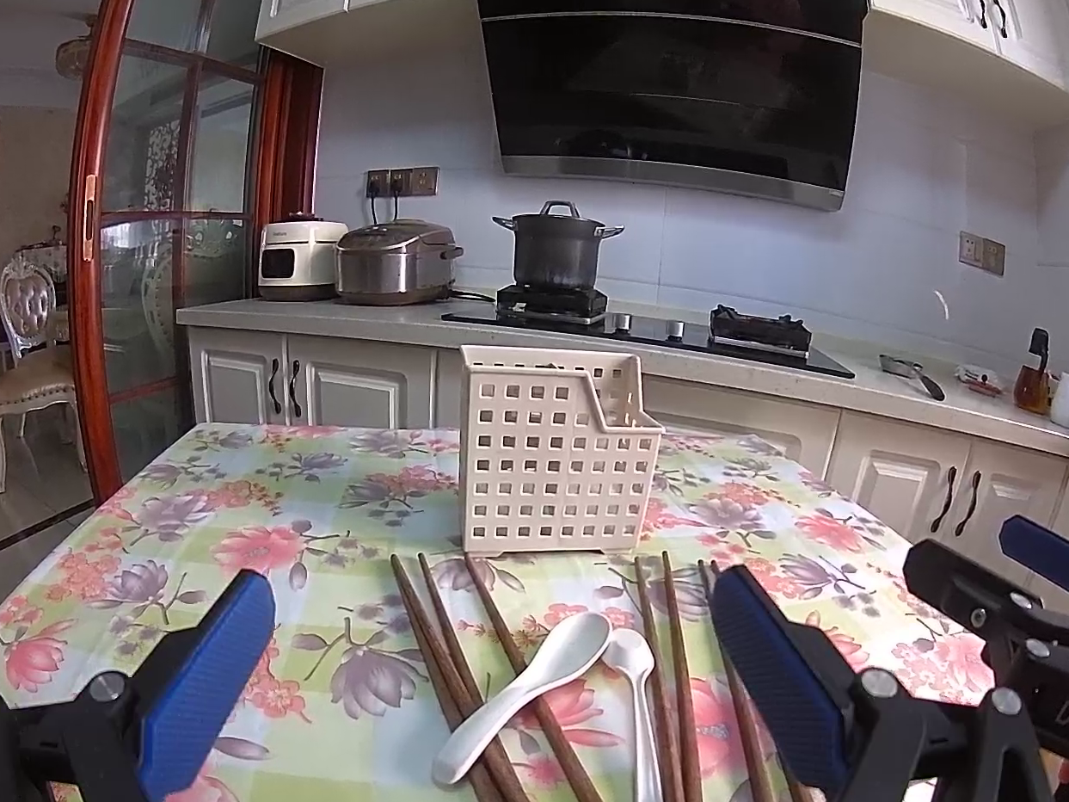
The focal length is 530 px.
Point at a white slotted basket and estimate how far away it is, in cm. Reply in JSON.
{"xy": [561, 439], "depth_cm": 37.6}
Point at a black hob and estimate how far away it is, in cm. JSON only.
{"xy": [617, 326], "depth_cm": 95.9}
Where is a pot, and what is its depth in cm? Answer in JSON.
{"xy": [556, 249], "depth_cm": 107.8}
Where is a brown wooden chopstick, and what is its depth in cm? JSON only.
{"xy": [670, 774], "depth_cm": 20.4}
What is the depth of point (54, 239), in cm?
256.6
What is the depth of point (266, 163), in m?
1.528
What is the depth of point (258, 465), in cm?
53.7
